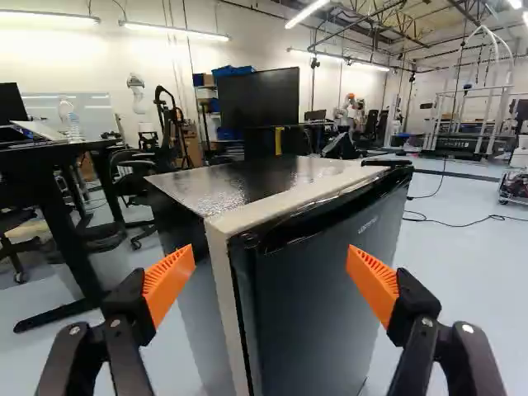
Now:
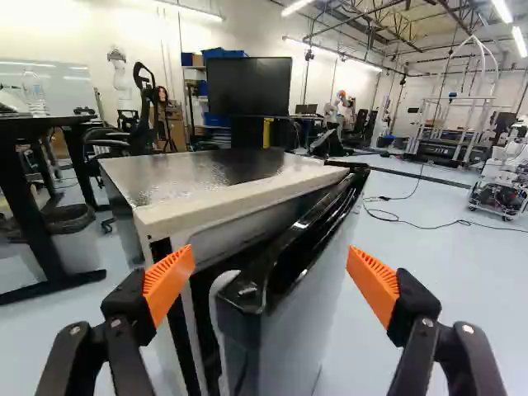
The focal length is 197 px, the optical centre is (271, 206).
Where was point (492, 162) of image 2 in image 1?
[520, 152]
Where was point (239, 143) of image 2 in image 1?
[253, 153]
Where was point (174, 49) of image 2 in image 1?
[186, 71]
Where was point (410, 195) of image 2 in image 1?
[435, 192]
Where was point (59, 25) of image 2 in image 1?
[80, 59]
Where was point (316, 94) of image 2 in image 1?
[323, 100]
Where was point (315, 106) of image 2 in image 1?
[324, 111]
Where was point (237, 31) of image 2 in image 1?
[243, 49]
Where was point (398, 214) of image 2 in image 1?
[424, 213]
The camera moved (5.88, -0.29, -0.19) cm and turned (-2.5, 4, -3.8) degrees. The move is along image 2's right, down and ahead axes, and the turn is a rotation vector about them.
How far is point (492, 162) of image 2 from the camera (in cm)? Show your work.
Match in image 1: (520, 152)
Lens distortion: too large to triangulate
Depth ~ 223.5 cm
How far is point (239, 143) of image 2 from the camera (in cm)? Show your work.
Match in image 1: (253, 153)
Lens distortion: small
With the camera's turn undone = (253, 153) rotated by (2.5, -4, 3.8) degrees = (243, 142)
Disparity in x = 243 - 239 = 4 px, too small to triangulate
Depth ~ 392.8 cm
